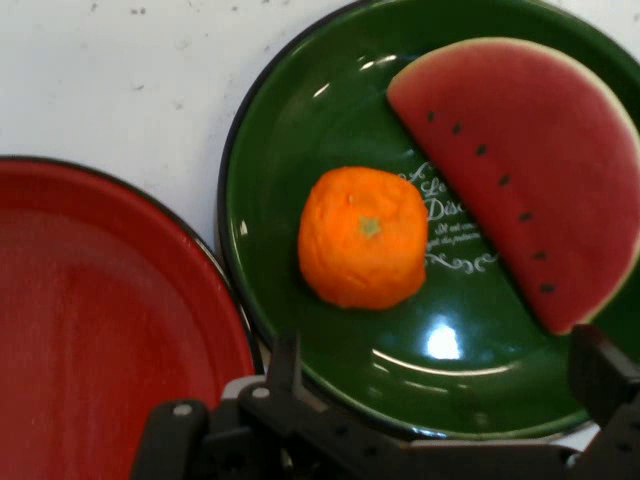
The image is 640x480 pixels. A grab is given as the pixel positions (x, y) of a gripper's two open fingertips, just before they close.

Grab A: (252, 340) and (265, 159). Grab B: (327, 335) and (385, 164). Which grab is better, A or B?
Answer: B

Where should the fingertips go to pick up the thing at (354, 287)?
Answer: [[278, 231], [451, 266]]

